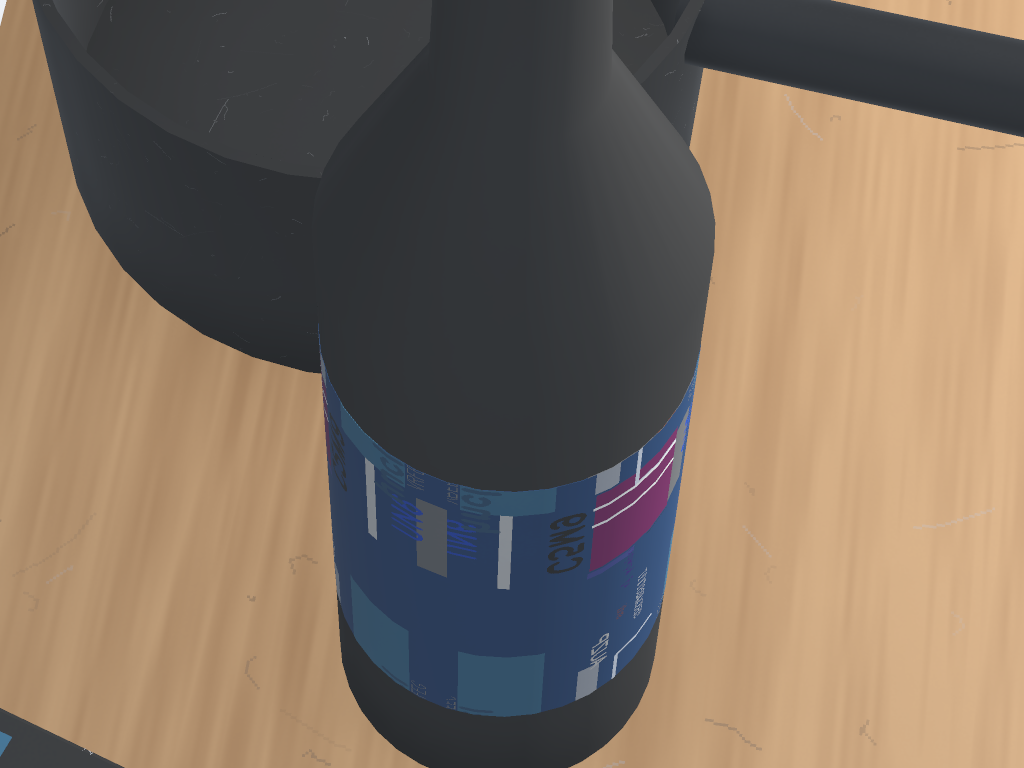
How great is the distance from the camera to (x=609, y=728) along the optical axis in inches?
28.51

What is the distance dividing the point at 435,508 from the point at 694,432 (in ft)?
0.578

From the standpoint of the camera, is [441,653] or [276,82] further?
[276,82]

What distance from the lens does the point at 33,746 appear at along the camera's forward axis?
0.541 meters

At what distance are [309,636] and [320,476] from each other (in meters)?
0.043

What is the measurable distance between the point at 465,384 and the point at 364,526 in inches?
3.33

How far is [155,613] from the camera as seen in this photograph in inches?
29.36

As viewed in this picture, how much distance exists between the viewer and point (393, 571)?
64.4 centimetres

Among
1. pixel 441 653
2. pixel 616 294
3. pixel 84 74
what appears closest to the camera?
pixel 616 294

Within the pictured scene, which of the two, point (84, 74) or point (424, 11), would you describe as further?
point (424, 11)

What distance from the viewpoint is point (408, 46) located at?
2.701 feet

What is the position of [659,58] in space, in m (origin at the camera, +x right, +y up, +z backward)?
(0.034, 0.075, -0.712)

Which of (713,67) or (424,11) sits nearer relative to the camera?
(713,67)

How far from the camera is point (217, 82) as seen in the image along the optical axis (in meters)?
0.816

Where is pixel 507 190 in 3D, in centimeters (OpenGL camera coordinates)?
(-0.1, 3.3, -53.6)

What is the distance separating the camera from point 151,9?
2.715ft

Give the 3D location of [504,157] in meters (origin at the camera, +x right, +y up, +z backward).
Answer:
(-0.001, 0.039, -0.532)

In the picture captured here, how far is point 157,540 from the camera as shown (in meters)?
0.755

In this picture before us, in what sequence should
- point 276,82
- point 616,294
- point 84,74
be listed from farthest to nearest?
point 276,82, point 84,74, point 616,294

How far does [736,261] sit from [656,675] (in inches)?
4.67

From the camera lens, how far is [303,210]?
27.88 inches

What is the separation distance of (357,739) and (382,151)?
0.219m

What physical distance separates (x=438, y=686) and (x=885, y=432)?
15.2 cm
